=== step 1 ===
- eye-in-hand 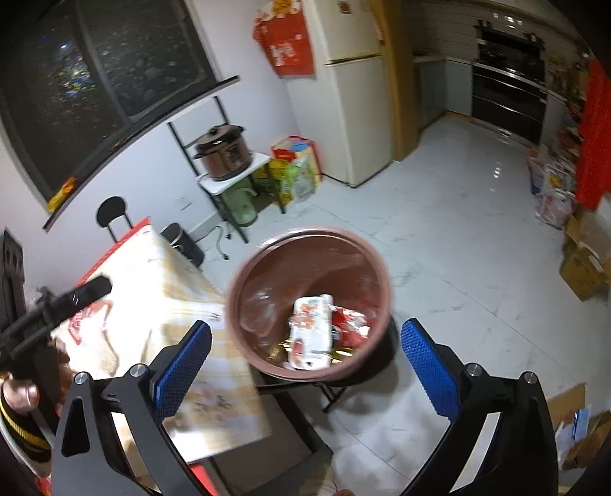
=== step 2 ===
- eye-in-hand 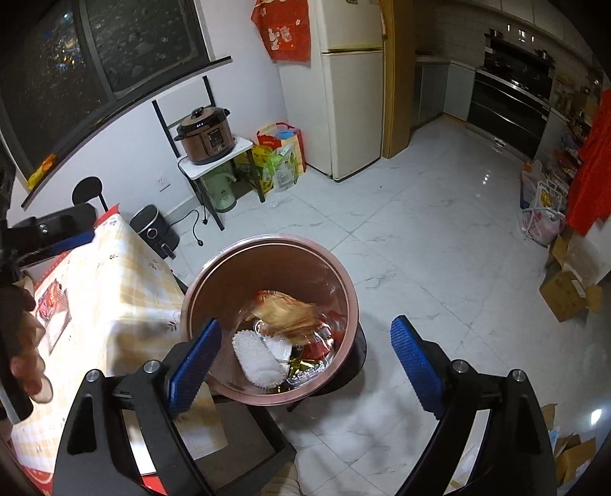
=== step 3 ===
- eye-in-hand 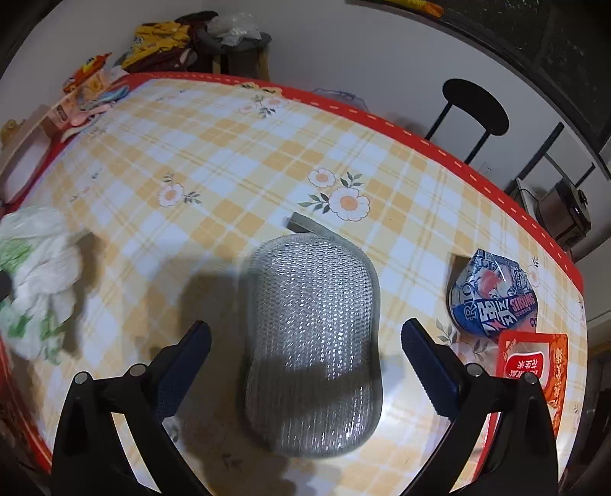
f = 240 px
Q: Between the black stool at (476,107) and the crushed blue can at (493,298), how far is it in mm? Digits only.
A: 688
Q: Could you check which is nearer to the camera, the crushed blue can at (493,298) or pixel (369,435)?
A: pixel (369,435)
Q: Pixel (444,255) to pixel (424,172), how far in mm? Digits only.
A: 111
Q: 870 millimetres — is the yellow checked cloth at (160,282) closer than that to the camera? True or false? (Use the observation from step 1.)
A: true
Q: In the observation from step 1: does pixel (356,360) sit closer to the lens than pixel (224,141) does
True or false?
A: true
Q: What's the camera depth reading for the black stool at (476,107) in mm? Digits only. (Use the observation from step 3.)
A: 470
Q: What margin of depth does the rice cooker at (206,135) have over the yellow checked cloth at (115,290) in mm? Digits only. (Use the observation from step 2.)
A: 683
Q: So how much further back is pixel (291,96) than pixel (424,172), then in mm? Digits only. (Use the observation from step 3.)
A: 60
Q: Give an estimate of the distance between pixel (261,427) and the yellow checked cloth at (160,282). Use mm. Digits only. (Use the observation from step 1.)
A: 289
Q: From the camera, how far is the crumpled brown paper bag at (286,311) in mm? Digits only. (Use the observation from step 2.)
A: 419
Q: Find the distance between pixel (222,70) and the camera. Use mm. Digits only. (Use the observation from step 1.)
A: 1101
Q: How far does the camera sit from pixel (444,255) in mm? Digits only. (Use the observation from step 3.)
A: 196
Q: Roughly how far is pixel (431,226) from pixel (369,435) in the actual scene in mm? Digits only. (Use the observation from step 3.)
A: 192
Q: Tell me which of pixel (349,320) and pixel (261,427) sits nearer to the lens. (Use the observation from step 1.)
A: pixel (261,427)
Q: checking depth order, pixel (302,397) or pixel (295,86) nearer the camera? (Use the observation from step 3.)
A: pixel (302,397)
